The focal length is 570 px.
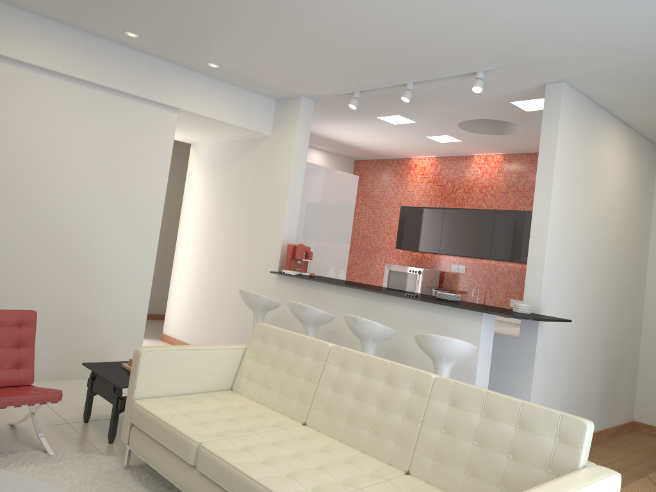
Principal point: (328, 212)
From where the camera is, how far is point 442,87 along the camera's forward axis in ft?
17.8

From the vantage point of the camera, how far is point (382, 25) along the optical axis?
4.19m

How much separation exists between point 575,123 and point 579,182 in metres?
0.52

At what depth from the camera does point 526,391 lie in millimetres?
4660

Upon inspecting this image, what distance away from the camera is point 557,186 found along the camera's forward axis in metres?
4.80

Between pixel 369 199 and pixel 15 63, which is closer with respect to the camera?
pixel 15 63

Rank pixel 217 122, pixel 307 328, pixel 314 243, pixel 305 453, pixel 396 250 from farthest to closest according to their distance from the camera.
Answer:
pixel 396 250
pixel 314 243
pixel 217 122
pixel 307 328
pixel 305 453

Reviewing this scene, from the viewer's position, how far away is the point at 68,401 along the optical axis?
464 centimetres

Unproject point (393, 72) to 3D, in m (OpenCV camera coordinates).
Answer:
(0.60, -1.28, 5.19)

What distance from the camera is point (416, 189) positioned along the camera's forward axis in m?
8.96

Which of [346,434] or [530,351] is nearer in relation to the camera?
[346,434]

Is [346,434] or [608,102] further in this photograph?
[608,102]

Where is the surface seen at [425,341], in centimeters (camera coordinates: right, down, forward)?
(69, 92, 402)

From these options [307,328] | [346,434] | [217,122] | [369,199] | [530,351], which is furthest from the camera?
[369,199]

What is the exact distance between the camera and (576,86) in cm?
491

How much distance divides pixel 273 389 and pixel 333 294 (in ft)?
6.39

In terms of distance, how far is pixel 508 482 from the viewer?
2.48 m

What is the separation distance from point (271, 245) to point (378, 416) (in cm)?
350

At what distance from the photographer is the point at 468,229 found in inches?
305

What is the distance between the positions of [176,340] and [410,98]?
4371mm

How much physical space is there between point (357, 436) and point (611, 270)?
12.4ft

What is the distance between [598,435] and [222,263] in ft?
14.8

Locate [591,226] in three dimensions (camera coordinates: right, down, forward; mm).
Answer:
(2471, 131, 5315)
